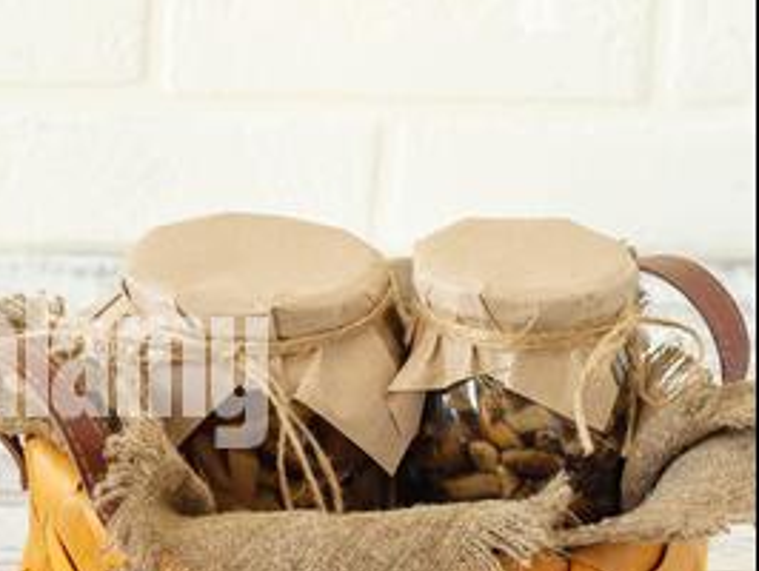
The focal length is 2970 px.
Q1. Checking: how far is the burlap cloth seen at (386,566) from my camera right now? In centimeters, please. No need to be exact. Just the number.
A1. 104

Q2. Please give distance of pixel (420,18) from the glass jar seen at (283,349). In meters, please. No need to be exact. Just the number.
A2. 0.58

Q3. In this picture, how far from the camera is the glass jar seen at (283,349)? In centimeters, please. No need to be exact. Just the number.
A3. 111

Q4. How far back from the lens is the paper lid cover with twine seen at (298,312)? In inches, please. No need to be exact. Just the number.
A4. 44

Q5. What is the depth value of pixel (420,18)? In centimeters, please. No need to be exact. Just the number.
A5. 165

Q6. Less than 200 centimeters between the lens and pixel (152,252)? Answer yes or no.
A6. yes

